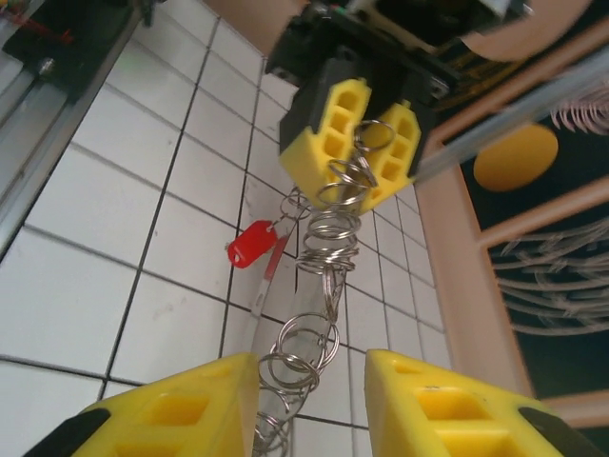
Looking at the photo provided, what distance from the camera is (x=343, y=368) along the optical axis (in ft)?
1.616

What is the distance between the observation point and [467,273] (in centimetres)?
81.0

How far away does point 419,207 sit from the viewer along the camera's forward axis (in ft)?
3.238

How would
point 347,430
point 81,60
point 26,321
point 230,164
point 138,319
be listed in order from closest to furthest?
1. point 26,321
2. point 138,319
3. point 81,60
4. point 347,430
5. point 230,164

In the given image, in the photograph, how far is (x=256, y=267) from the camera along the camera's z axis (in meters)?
0.461

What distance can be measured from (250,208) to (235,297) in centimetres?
13.3

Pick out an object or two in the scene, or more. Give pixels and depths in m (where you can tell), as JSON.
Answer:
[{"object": "ring chain", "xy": [330, 228]}, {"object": "red-headed key", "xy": [252, 244], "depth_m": 0.463}]

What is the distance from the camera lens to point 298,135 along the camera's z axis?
7.23 inches

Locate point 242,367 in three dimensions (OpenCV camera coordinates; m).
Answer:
(-0.013, 0.029, 0.080)

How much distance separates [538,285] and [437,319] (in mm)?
194

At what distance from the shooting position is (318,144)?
6.98 inches

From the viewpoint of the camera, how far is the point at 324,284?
147mm

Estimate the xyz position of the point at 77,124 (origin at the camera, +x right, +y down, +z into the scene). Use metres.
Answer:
(-0.226, -0.108, 0.372)

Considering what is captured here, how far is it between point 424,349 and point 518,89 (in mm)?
606

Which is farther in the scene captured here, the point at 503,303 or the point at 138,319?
the point at 503,303

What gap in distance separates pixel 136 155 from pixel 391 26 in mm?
317

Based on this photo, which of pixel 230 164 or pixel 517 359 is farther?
pixel 517 359

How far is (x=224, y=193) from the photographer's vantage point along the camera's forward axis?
1.563 feet
